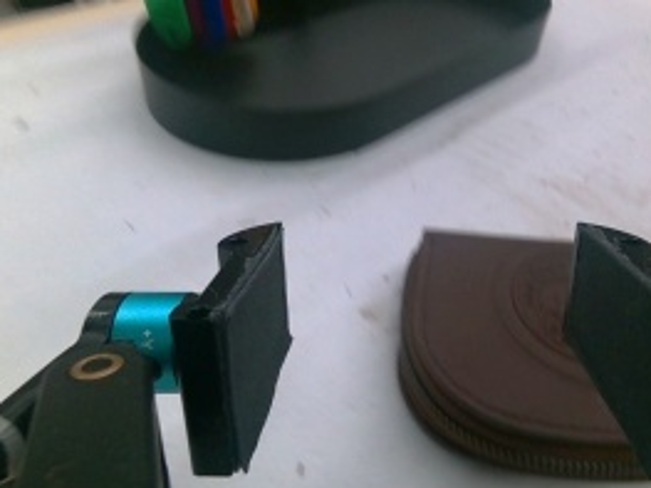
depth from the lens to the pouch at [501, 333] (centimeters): 16
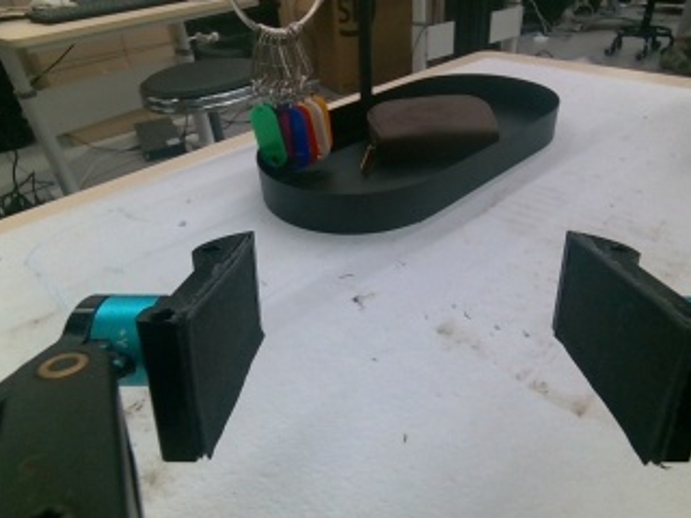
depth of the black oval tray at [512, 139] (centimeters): 35
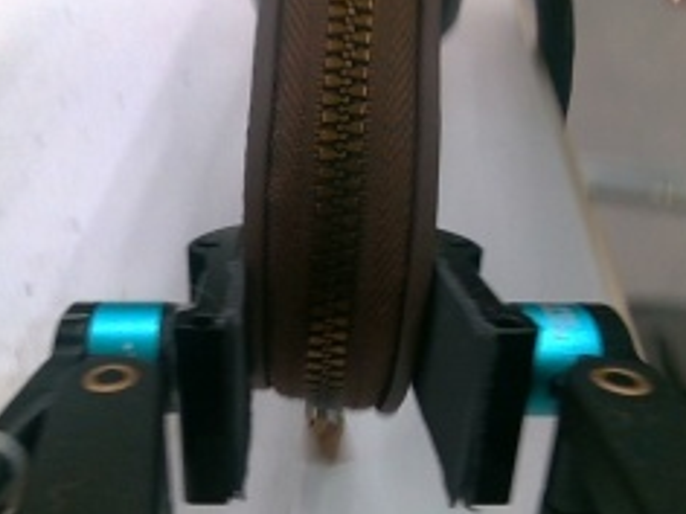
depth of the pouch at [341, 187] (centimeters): 9
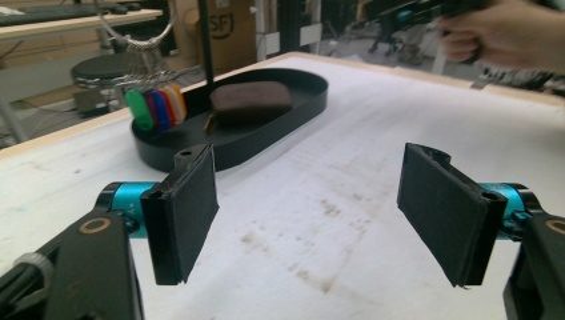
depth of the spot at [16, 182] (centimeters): 29
